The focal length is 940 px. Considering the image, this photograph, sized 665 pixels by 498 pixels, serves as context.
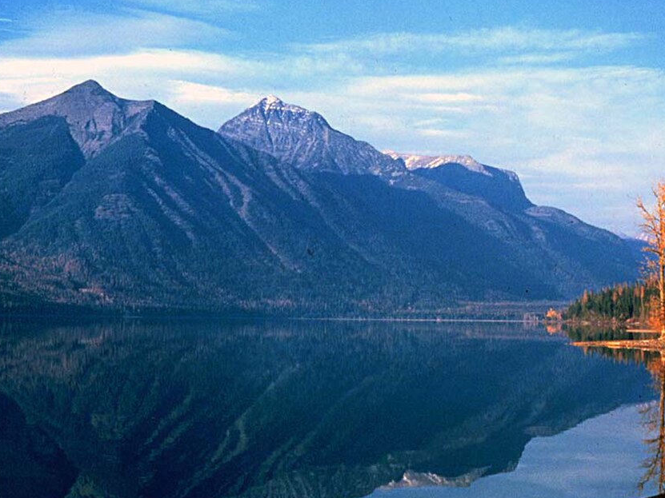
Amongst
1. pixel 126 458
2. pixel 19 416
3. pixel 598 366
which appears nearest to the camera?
pixel 126 458

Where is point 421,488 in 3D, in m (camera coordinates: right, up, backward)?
(2.20, -5.94, -23.29)

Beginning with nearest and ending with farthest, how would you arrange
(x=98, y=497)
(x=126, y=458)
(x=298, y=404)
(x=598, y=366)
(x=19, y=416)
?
1. (x=98, y=497)
2. (x=126, y=458)
3. (x=19, y=416)
4. (x=298, y=404)
5. (x=598, y=366)

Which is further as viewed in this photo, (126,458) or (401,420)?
(401,420)

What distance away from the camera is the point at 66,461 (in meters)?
27.4

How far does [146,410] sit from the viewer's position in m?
39.8

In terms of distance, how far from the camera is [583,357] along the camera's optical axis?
245ft

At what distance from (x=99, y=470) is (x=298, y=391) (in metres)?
25.1

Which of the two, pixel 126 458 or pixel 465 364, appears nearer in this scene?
pixel 126 458

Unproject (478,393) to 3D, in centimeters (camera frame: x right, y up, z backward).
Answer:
(764, -756, -4904)

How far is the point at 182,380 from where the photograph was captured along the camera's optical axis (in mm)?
54689

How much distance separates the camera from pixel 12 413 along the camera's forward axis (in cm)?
3747

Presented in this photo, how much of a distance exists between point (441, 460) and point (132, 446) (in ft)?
33.1

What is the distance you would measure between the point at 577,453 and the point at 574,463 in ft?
6.57

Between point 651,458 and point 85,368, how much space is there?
45094 mm

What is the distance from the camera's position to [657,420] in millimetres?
33538

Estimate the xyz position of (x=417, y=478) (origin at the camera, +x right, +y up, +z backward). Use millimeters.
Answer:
(2268, -6139, -25158)

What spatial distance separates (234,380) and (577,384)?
64.8 feet

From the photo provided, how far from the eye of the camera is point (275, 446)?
30663 millimetres

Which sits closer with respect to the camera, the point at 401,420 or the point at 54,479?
the point at 54,479

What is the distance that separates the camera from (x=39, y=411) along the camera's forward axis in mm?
38571

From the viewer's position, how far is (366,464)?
1080 inches

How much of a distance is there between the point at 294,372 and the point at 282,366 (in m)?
5.64
